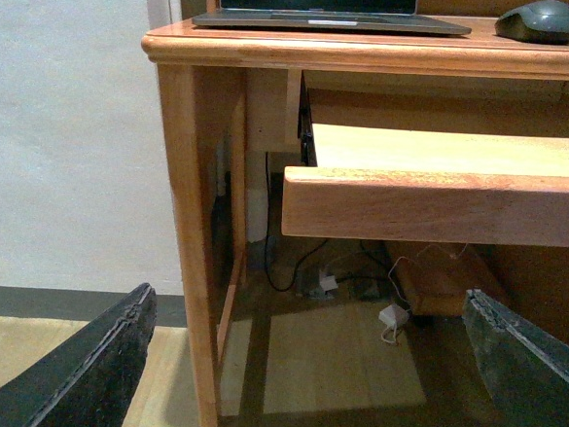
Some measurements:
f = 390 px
**Estimate how far from the lens point 203,229 is. (Unit: mm) Leave out the unit.**
504

**Camera-to-small white plug at 389,317 range (mm)? Leave out the unit.**
973

**Find the real distance, not the image one, between point 263,234 and the small white plug at 389,317. (Unit: mm) Leave out the unit.**
391

**point 520,393 or point 263,234 nearer to camera**
point 520,393

**Where along the depth axis is point 62,87, counting from the camera (mm)? Leave out the unit.**
674

**Which of these two is further from the camera: point 476,130, point 382,422?**
point 382,422

**From this vantage point, how far off is point 93,169 (mm)? Leave out the unit.**
751

**distance point 203,229 and point 382,422
(Unit: mm) Leave out the unit.**
584

